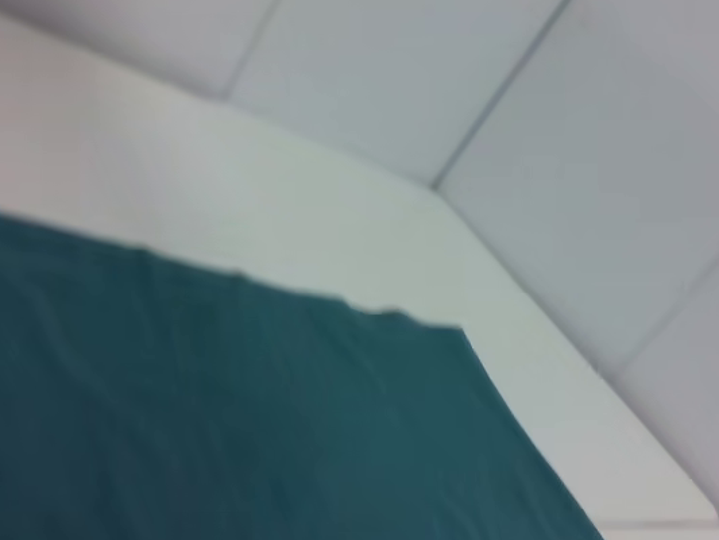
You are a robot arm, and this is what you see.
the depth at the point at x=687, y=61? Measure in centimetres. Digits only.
97
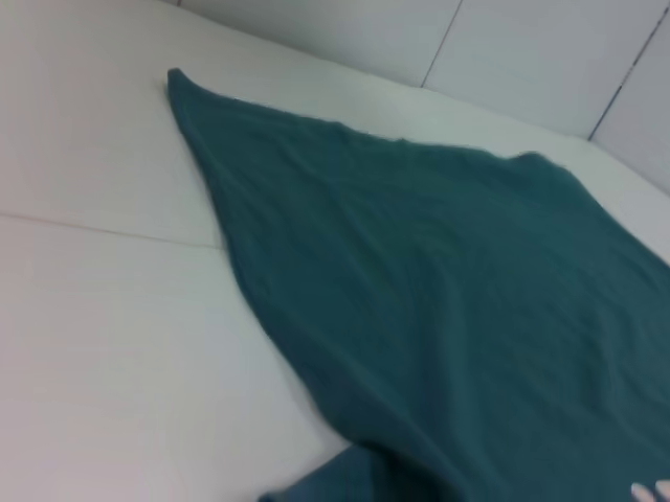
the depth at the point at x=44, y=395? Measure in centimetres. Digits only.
24
